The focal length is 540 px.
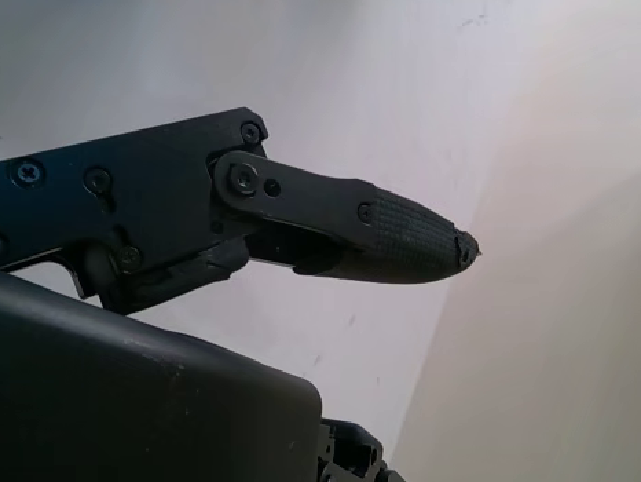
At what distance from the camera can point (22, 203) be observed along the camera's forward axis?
6.9 cm

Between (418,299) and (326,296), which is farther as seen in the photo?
(418,299)

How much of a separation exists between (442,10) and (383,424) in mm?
344

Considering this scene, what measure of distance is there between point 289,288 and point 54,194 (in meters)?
0.259

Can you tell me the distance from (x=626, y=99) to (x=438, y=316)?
0.326m

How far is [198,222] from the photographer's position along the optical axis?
85 millimetres

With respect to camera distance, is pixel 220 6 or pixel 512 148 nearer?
pixel 220 6

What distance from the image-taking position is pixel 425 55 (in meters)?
0.422

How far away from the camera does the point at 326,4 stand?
1.029 feet

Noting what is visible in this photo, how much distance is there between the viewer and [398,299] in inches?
17.94

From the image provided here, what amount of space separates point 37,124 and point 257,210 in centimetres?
13.6

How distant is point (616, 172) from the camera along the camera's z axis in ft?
1.913

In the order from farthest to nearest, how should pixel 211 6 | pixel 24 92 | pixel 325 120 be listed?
1. pixel 325 120
2. pixel 211 6
3. pixel 24 92

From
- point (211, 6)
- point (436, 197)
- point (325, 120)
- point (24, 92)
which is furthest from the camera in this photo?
point (436, 197)

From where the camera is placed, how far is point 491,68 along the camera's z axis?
536 millimetres

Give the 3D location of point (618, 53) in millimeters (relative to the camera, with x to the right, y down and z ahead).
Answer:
(336, -212, 631)

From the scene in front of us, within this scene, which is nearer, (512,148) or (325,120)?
(325,120)

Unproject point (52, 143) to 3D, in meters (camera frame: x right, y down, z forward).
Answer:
(-0.097, -0.035, 0.190)

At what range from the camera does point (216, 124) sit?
0.293ft

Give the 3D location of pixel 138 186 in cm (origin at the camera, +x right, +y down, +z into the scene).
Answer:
(-2.7, -0.8, 7.9)

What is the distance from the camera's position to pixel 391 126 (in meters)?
0.392

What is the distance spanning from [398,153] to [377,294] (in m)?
0.108

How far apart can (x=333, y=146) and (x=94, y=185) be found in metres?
0.268
